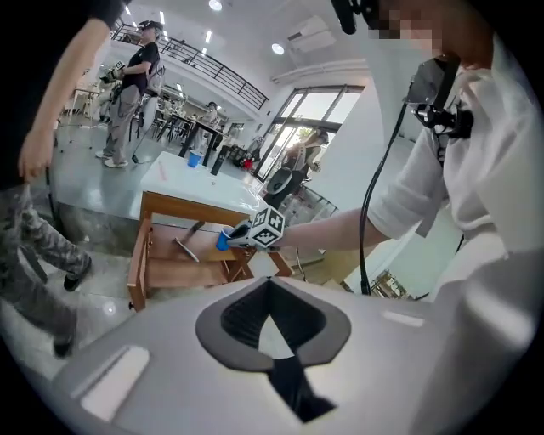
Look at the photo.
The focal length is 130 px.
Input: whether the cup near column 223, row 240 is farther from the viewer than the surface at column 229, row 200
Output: No.
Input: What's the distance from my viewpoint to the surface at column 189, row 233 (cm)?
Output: ~68.4 cm.
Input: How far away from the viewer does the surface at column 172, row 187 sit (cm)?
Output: ~33.7 cm.
